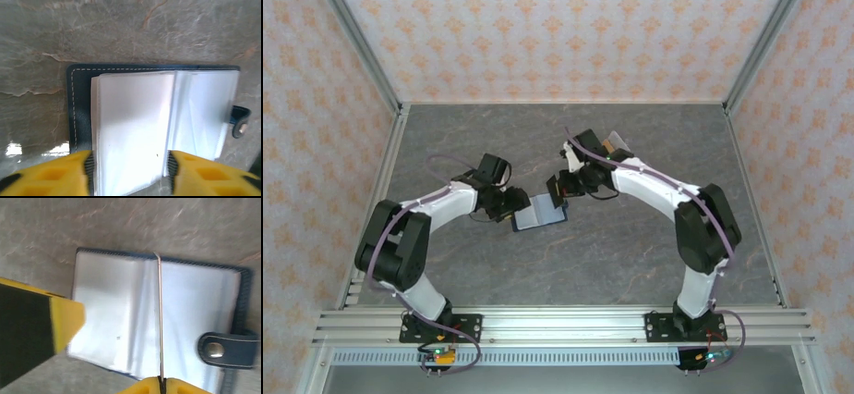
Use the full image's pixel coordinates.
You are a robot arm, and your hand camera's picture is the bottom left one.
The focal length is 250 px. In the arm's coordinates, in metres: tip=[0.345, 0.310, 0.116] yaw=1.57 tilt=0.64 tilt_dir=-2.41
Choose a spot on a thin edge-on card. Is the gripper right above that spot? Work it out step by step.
Thin edge-on card: pixel (160, 312)
Where the gripper would land: (214, 354)
Offset right in the image ≈ -0.045 m
Offset up in the image ≈ 0.025 m
Image right, in the arm's axes = (cos(yaw), sin(yaw)) = (cos(1.57), sin(1.57)) = (0.001, 1.000)
Image up, in the arm's axes = (-sin(yaw), cos(yaw)) = (-1.000, 0.001)
Move = offset right · image right + offset up · image up = -0.045 · (0.001, 1.000) + 0.025 · (-1.000, 0.001) = (-0.025, -0.045) m
New position = tip + move = (0.345, 0.310) + (-0.025, -0.045) = (0.320, 0.265) m
Distance to move = √((-0.025)² + (-0.045)²) = 0.051 m
Lined up (within 0.02 m)? 0.051 ≥ 0.02, so no
